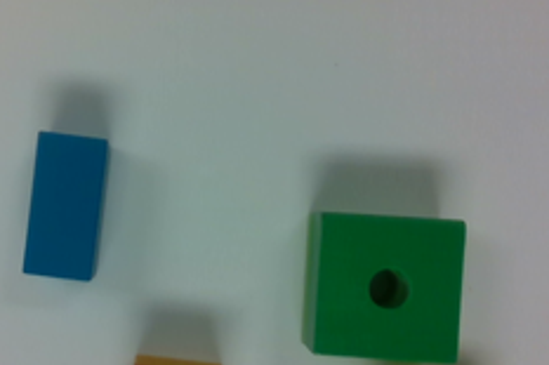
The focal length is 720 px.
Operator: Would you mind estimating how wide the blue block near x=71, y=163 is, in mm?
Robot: 29 mm
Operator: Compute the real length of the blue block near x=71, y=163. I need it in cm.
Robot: 5.8 cm
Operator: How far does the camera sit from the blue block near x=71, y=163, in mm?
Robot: 295 mm
